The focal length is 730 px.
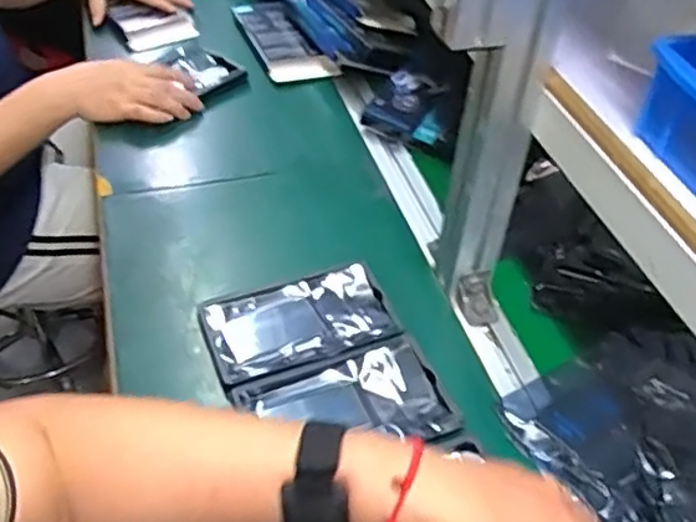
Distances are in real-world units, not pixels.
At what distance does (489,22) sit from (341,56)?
427 mm

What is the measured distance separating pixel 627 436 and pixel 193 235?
16.40 inches

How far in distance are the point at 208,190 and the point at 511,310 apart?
32.4 centimetres

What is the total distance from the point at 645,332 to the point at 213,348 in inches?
14.53

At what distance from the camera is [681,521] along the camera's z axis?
49.6 centimetres

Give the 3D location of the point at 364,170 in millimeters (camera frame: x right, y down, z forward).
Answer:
(17, -97, 778)

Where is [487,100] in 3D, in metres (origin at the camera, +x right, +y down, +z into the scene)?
(0.099, -0.116, 0.524)

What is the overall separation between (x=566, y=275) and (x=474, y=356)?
121 mm

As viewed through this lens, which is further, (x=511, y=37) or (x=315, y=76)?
(x=315, y=76)

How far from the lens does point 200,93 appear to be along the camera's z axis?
84.6cm

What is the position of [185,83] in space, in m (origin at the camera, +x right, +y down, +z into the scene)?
(-0.193, -0.210, 0.856)

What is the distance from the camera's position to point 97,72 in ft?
2.63

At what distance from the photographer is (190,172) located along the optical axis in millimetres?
773

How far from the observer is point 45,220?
101.6 centimetres

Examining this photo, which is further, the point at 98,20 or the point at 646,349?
the point at 98,20

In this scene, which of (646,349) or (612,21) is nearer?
(612,21)

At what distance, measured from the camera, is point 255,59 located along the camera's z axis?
2.961 feet

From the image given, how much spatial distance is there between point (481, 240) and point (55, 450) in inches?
15.08

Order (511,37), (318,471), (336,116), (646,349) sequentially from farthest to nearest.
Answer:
(336,116) > (646,349) > (511,37) > (318,471)

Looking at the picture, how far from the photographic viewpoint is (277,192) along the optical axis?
75.5 cm

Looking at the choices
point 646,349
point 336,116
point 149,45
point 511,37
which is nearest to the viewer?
point 511,37

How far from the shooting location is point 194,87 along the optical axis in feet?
2.78

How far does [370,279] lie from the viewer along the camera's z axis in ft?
2.18
